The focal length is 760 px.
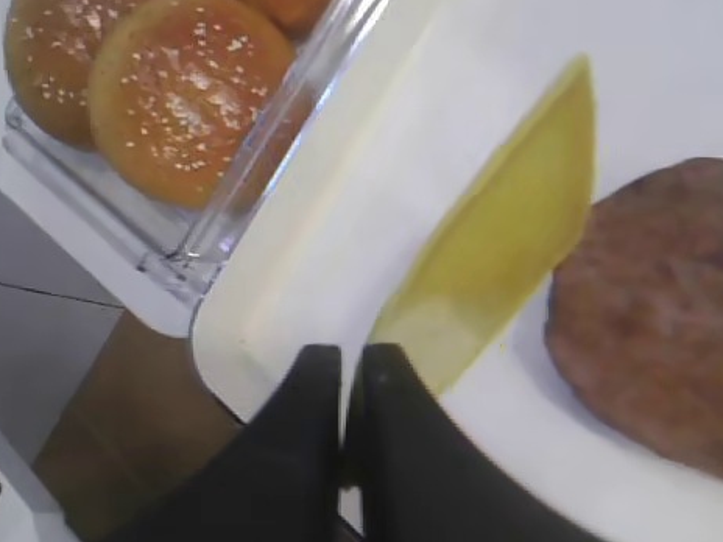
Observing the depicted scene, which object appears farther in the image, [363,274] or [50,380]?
[50,380]

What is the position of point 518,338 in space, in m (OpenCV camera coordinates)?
(0.057, 0.024, 0.277)

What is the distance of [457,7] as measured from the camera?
0.313 meters

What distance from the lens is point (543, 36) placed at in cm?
29.4

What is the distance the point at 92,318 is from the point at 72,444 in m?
0.238

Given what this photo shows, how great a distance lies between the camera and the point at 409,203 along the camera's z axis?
0.306m

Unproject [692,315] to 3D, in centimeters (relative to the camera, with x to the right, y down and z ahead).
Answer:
(9.3, 1.2, 21.7)

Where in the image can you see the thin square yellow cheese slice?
[500, 242]

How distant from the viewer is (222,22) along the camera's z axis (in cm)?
31.1

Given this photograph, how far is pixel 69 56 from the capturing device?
329mm

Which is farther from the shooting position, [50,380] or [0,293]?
[50,380]

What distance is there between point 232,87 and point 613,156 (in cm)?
15.0

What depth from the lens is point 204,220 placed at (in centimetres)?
29.6

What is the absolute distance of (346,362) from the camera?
0.307 m

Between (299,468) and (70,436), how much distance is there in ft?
4.877

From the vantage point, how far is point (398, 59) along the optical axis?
0.316 m

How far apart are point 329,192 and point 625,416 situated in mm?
155

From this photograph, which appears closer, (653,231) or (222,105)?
(653,231)
